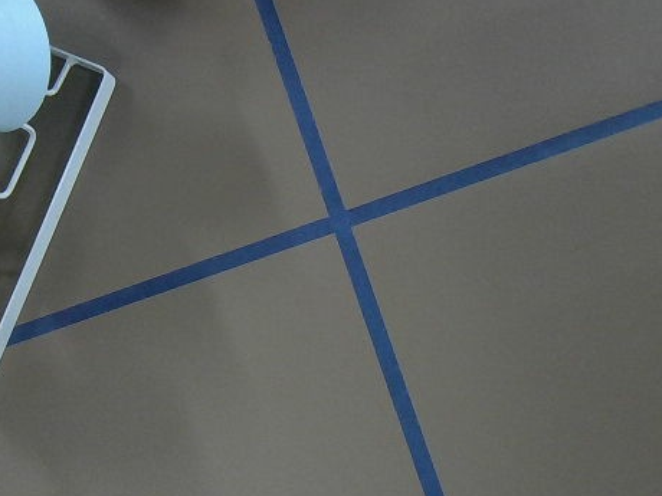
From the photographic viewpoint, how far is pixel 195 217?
1.273ft

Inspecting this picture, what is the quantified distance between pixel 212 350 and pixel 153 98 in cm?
15.2

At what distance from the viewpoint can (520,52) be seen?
38.7 cm

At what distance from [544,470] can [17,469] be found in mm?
298

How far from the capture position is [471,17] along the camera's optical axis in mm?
391

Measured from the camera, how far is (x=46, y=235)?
0.39m

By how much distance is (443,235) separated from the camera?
0.38 meters

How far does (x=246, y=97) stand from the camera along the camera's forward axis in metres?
0.39

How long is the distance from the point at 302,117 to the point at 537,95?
132 millimetres

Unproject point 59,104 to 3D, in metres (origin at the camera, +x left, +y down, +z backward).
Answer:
(0.160, -0.085, -0.397)

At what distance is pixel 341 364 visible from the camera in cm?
37.3

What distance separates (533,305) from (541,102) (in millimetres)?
114

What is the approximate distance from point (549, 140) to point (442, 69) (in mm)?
72

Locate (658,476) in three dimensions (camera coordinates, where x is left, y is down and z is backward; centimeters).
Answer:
(-17.6, 12.3, -35.5)

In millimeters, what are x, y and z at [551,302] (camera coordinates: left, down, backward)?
(-121, 30, -370)

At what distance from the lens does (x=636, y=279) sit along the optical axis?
36.8 centimetres

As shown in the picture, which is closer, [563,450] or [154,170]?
[563,450]

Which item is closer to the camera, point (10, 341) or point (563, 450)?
point (563, 450)

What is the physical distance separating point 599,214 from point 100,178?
0.28 meters

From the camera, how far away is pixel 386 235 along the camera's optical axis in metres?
0.38
